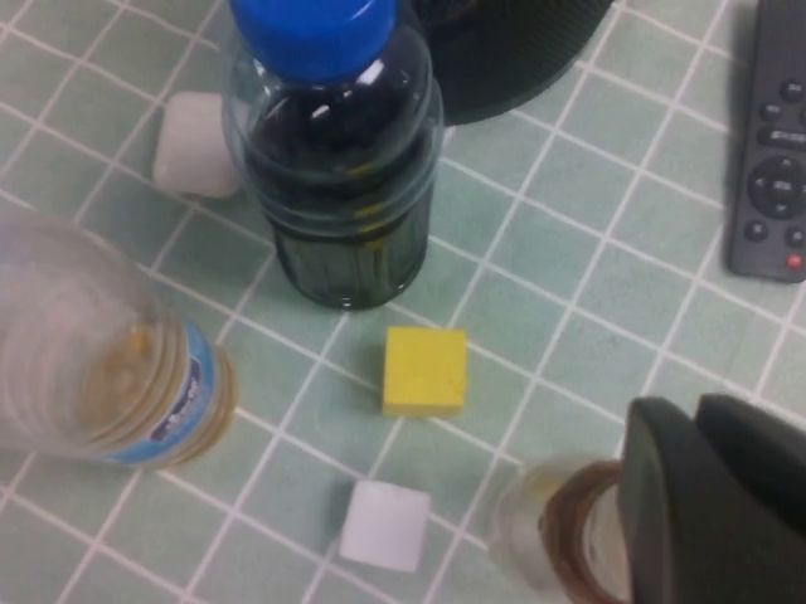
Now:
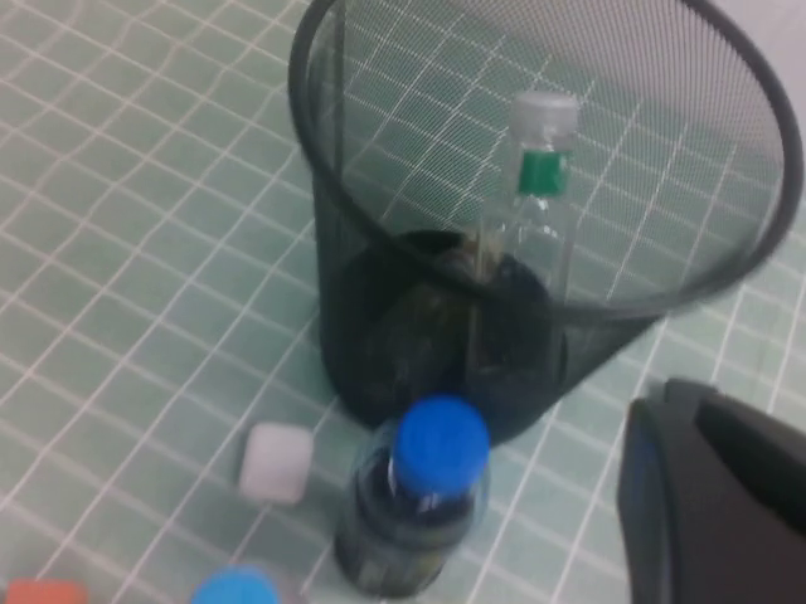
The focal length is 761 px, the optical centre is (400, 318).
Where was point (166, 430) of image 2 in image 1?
[65, 113]
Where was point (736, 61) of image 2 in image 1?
out of view
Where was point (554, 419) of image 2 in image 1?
[590, 68]
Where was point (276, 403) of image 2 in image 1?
[205, 70]
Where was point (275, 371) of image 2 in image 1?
[202, 29]
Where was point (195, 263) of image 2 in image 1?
out of view
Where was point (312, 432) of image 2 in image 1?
[254, 105]
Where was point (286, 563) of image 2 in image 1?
[223, 269]
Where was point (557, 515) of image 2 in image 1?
[586, 195]
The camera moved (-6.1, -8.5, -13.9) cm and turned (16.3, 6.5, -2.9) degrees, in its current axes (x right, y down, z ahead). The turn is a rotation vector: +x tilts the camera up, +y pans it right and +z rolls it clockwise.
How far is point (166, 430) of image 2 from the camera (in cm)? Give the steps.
Match in image 1: (65, 113)
Lens distortion: small
Corrected for the turn = (65, 113) rotated by (-16.3, -6.5, 2.9) degrees = (-23, 310)
Shift in x = -23 - 166 = -189 px
Pixels from centre = -23 - 400 = -423 px
Depth = (focal length * move right - pixels from centre * move ahead) / shift = (761 * (-6.1) - (-423) * (-13.9)) / (-189) = (-4642.1 - 5879.7) / (-189) = -10521.8 / (-189) = 55.7 cm
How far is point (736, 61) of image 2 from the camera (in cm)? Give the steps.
Match in image 1: out of view, so can't triangulate
Depth by eye ~ 41.6 cm
